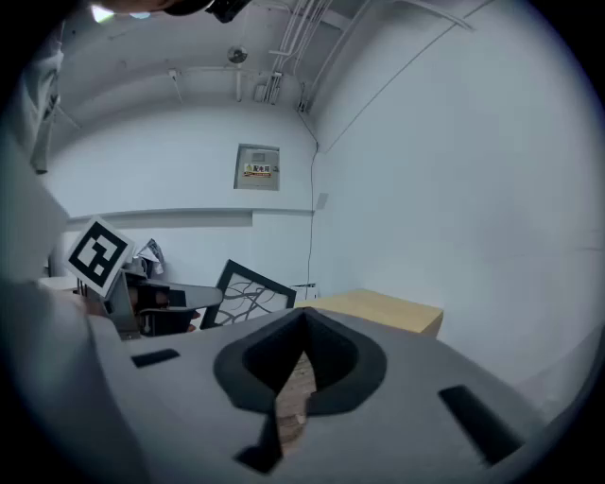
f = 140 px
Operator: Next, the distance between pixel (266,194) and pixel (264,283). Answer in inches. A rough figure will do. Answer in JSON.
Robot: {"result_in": 50}
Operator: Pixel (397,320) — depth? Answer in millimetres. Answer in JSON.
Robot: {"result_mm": 479}
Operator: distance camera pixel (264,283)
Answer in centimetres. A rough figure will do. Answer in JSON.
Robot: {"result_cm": 24}
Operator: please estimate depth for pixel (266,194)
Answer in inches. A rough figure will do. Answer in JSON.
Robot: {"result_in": 53}
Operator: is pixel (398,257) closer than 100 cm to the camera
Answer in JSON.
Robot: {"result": true}
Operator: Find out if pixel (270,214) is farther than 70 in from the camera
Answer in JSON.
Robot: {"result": false}
